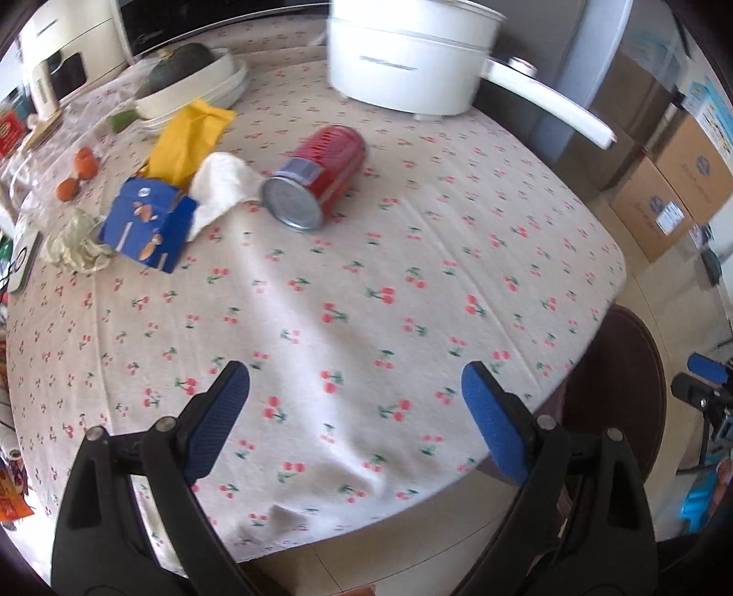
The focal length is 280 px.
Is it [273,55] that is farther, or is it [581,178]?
[581,178]

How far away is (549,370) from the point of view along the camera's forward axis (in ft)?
0.53

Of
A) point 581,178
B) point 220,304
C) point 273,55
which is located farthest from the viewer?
point 581,178

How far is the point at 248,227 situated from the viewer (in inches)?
8.03

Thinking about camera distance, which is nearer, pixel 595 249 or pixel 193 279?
pixel 193 279

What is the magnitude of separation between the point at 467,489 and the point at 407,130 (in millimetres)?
568

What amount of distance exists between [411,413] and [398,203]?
163mm

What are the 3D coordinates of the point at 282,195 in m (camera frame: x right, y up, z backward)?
(-0.048, 0.063, -0.178)

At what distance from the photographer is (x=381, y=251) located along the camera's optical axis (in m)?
0.20

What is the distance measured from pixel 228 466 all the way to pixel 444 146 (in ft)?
1.17

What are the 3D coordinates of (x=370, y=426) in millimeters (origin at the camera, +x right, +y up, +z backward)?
(9, -76, -143)

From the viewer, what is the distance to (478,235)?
21.7cm

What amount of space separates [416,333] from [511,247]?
0.402 ft

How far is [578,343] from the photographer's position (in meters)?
0.17

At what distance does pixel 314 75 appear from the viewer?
360 millimetres

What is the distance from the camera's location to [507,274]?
19.9 centimetres

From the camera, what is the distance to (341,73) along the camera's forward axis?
0.921 feet

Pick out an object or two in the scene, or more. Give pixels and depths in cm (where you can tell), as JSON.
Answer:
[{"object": "torn blue carton", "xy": [147, 225], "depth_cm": 18.2}, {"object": "white pot", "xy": [403, 60], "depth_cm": 22.9}, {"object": "cherry-print tablecloth", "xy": [367, 298], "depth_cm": 18.2}, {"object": "white dish", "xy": [193, 87], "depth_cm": 22.9}, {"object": "red can", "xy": [321, 174], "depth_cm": 17.3}, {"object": "crumpled beige wad", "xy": [78, 243]}]
